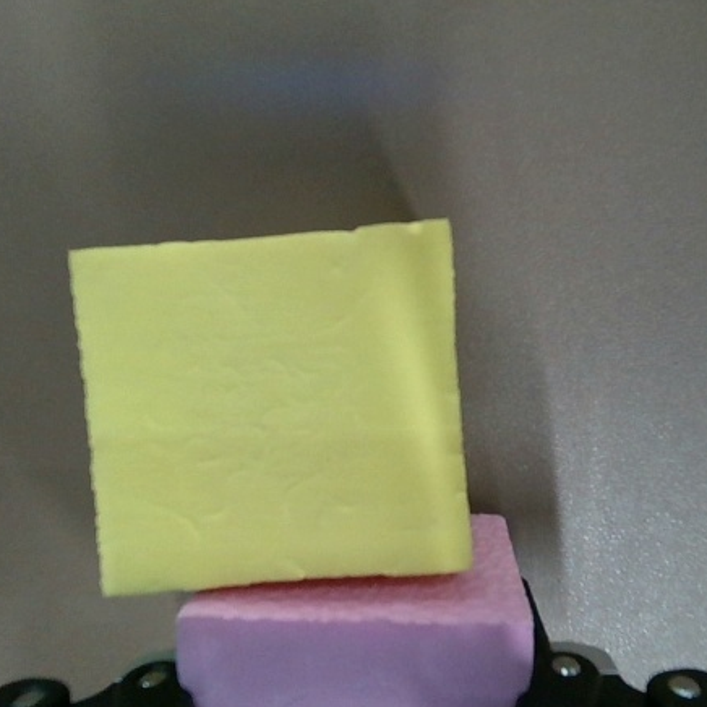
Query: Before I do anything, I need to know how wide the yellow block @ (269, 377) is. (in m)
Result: About 0.06 metres
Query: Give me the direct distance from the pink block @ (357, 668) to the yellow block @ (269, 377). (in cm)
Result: About 5 centimetres
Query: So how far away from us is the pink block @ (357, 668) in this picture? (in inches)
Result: About 4 inches
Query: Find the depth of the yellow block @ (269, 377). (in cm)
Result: About 10 centimetres
